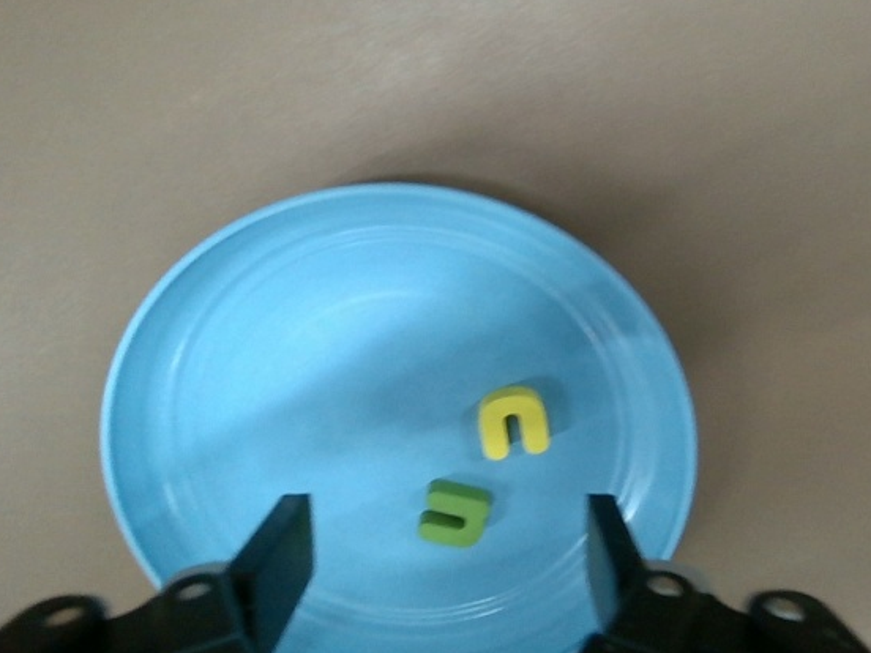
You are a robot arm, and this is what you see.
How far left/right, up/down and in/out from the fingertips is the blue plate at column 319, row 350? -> 4.8 cm to the left, 3.6 cm up, 5.2 cm forward
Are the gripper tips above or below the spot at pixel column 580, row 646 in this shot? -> above
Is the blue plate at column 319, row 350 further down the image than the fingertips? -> no
